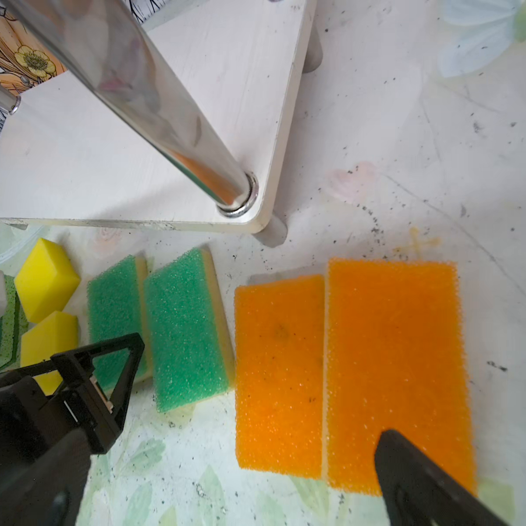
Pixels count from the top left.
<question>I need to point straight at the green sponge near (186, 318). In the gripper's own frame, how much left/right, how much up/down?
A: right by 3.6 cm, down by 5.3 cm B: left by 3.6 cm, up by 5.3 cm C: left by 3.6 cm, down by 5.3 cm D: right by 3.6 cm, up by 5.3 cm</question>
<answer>C</answer>
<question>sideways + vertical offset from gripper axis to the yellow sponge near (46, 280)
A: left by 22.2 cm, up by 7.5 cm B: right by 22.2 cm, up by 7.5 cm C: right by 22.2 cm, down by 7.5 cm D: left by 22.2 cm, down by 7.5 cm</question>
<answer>D</answer>
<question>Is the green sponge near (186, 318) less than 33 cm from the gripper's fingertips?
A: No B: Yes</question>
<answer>B</answer>
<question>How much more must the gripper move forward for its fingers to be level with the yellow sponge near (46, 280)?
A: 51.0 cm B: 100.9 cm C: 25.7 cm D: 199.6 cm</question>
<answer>C</answer>
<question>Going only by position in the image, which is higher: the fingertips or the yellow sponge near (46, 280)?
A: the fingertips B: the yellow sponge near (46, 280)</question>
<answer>B</answer>
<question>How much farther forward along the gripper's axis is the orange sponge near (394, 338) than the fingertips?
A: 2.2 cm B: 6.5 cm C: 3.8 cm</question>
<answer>B</answer>
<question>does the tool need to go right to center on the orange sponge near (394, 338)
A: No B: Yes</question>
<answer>B</answer>
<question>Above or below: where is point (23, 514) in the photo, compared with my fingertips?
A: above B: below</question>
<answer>B</answer>
